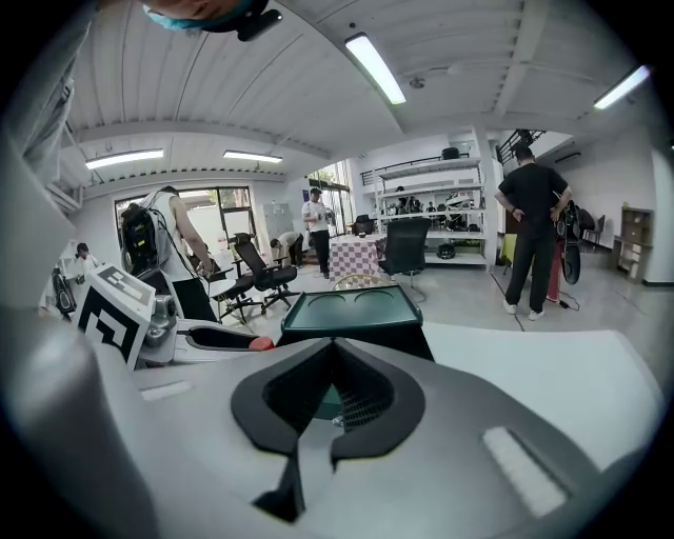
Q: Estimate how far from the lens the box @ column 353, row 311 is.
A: 0.30 metres.
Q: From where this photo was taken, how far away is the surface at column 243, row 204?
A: 4.38 metres.
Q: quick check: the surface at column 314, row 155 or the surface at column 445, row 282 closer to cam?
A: The surface at column 445, row 282.
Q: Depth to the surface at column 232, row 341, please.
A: 0.17 metres.
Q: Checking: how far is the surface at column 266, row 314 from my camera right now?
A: 2.09 metres.
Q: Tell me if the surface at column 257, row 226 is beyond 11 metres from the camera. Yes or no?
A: No.
